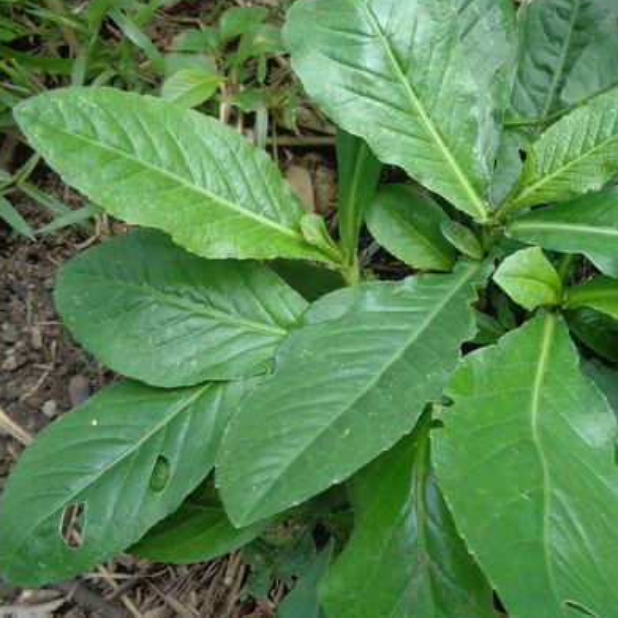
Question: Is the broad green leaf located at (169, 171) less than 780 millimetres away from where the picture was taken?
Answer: Yes

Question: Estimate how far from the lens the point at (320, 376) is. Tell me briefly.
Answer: Depth: 341 millimetres.

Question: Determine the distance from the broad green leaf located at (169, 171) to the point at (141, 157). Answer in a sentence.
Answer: My estimate is 11 millimetres.

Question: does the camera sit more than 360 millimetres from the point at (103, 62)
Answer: Yes

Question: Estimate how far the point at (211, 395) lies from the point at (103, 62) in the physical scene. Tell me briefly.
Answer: Best guess: 161 millimetres.

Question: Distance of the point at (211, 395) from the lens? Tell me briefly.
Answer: Around 386 millimetres.

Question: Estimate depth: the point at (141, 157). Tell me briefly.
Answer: Maybe 372 millimetres.

